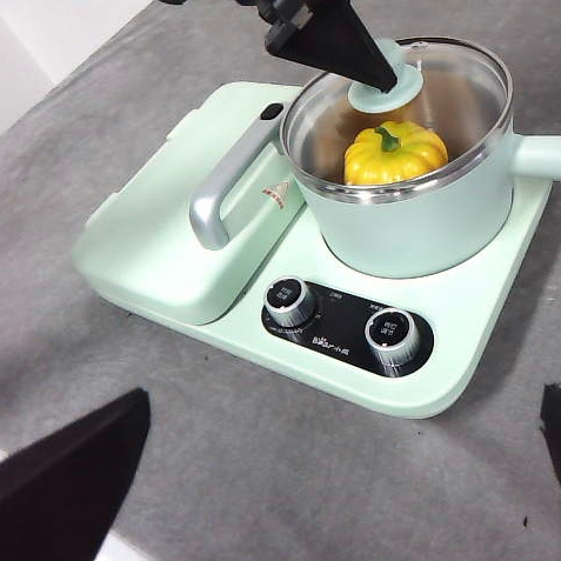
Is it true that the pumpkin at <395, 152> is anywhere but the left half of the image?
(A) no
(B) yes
(B) yes
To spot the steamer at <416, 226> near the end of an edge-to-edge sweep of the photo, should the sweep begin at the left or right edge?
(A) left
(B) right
(A) left
